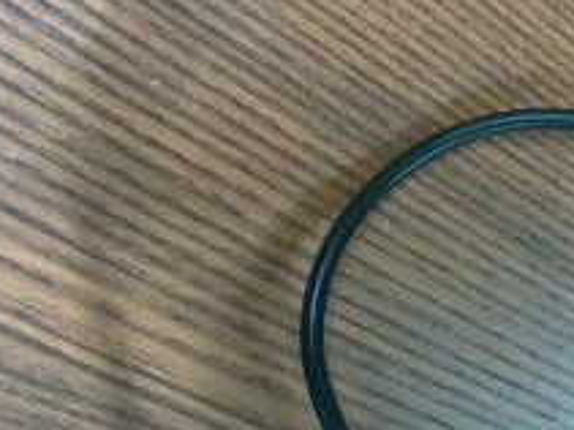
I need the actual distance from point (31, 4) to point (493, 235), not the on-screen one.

7.6 cm.

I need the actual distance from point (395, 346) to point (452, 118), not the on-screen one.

3.8 cm.

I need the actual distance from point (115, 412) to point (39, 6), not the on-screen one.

5.7 cm.

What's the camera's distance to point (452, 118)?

14.1 cm.

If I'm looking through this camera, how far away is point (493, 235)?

14.5 cm.

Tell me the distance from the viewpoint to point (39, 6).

12.6 cm.

